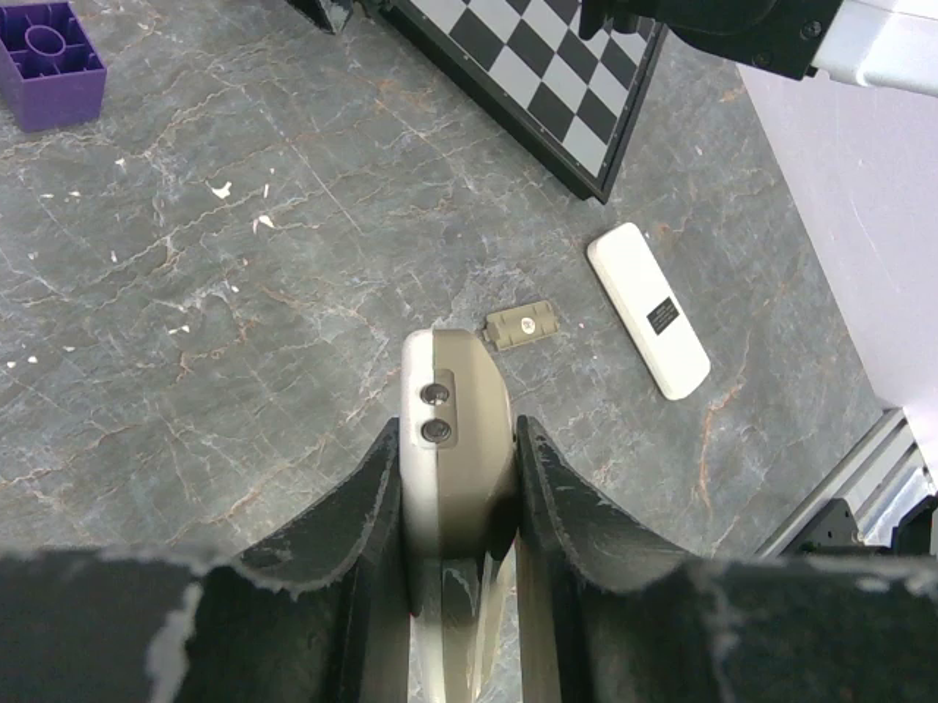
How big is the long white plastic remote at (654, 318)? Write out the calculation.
True size ≈ 13.3 cm
Opposite edges: (608, 233), (693, 389)
Size in pixels = √((693 − 608)² + (389 − 233)²) = 178 px
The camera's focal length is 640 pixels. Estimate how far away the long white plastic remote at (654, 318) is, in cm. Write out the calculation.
Distance from the camera = focal length × true size / size in pixels = 640 × 13.3 / 178 = 47.8 cm
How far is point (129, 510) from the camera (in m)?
0.262
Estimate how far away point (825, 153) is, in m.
0.677
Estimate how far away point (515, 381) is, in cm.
39.7
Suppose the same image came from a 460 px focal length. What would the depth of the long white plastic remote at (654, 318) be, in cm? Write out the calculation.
Distance from the camera = focal length × true size / size in pixels = 460 × 13.3 / 178 = 34.4 cm
